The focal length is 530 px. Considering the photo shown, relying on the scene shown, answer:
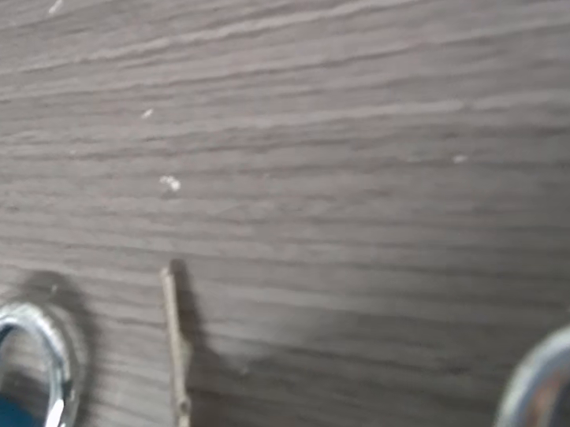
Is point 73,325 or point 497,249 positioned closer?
point 497,249

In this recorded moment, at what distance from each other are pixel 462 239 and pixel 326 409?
0.113 feet

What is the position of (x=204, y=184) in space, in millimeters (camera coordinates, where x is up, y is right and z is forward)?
(5, -17, 103)

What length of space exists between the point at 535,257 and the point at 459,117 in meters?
0.021

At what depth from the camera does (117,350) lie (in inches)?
4.40

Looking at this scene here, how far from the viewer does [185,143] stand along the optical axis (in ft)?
0.342

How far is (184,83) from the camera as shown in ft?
0.341

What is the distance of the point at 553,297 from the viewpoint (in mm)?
82

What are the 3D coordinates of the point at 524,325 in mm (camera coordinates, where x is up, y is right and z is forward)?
(-14, 32, 84)

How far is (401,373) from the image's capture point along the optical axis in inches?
3.53

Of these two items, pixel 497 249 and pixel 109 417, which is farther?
pixel 109 417

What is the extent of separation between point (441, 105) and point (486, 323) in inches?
1.21

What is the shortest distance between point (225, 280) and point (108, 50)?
55 mm

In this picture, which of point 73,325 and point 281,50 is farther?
point 73,325

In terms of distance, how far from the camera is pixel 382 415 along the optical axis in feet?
0.299

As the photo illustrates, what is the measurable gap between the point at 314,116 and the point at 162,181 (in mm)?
34

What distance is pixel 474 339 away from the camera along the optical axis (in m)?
0.086

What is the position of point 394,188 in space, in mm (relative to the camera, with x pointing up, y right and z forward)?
(4, 16, 90)

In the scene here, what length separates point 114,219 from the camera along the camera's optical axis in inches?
4.39

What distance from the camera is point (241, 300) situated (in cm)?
10.0

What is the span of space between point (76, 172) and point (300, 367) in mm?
63
